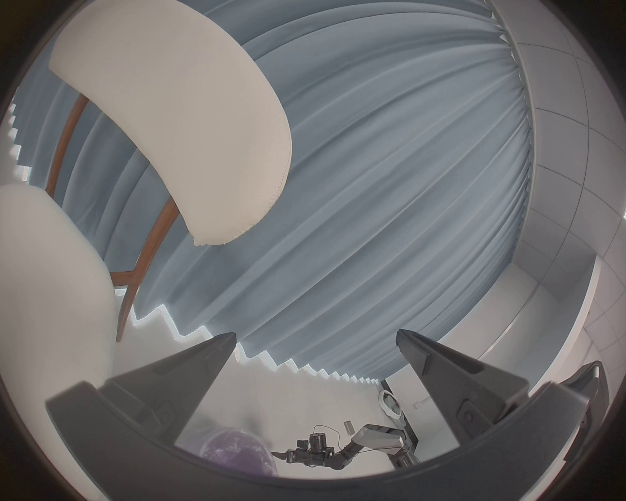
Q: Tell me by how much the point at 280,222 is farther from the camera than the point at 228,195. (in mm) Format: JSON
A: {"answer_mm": 326}
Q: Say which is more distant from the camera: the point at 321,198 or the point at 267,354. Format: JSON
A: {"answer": "point at 267,354"}
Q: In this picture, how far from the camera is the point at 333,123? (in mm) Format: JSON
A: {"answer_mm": 372}
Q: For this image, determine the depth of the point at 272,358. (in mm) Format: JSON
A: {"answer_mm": 874}
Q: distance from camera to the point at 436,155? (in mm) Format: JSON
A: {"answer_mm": 496}
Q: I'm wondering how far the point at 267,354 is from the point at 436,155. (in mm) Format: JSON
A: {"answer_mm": 1286}
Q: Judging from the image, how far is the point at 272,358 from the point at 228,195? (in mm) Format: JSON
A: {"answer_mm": 1016}
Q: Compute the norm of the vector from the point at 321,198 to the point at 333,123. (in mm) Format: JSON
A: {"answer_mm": 203}
